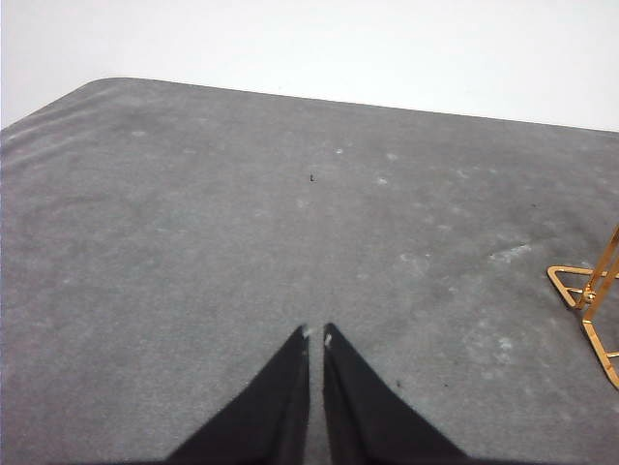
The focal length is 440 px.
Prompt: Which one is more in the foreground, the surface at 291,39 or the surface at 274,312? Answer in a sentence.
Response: Depth-wise, of the surface at 291,39 and the surface at 274,312, the nearer is the surface at 274,312.

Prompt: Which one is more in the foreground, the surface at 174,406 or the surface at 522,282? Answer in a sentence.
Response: Depth-wise, of the surface at 174,406 and the surface at 522,282, the nearer is the surface at 174,406.

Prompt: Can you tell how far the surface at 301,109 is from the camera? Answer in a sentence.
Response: The surface at 301,109 lies at roughly 65.5 cm from the camera.

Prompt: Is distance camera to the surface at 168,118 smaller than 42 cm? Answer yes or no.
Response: No

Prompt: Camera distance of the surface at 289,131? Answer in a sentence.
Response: The surface at 289,131 has a depth from the camera of 57.7 cm.

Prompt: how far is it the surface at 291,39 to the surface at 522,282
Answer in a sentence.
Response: In the real scene, the surface at 291,39 and the surface at 522,282 are separated by 49.5 cm, point to point.

